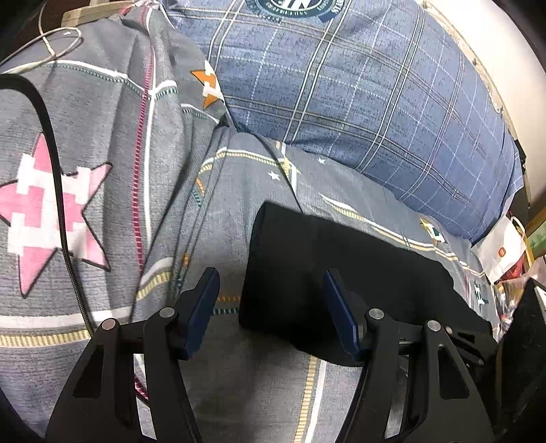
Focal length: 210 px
1. In terms of distance from the camera, by what margin does pixel (388, 99) exceed pixel (150, 309)?
17.2 cm
2. i need the depth for pixel (405, 315)
16.5 cm
3. How far from pixel (235, 175) is pixel (429, 176)?
43.7 cm
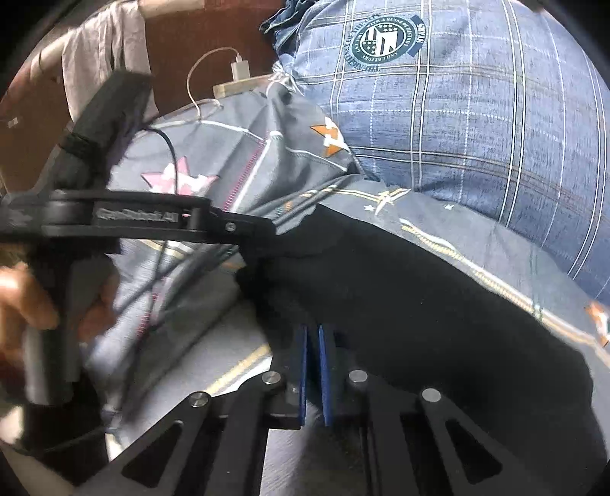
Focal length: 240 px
4. In terms of distance from the camera, by what margin does pixel (391, 314) exceed pixel (333, 367)?
5.5 cm
5. i need the depth for pixel (504, 206)
23.9 cm
6. How far from pixel (353, 149) is pixel (248, 135)?
18.5 cm
